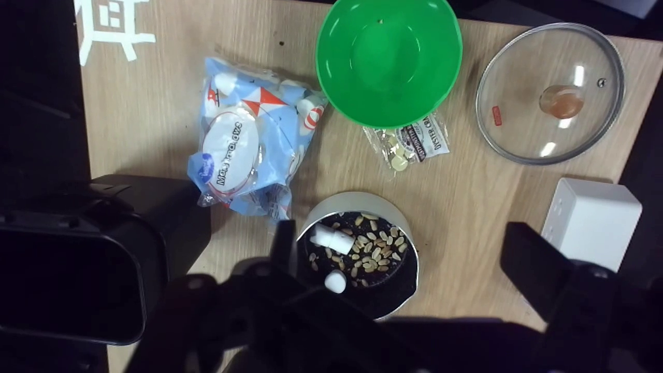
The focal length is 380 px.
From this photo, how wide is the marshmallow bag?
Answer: 5.2 inches.
